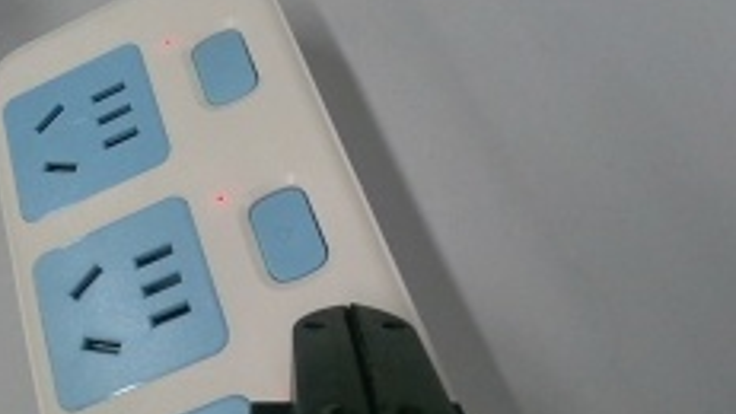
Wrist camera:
Right or left: which direction should I push the power strip to widen its gap from the photo's centre line?
Left
Dragging the blue switch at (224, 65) to the right in the image: away from the centre or toward the centre?
Toward the centre
Is the left half of the image free of the power strip?
No
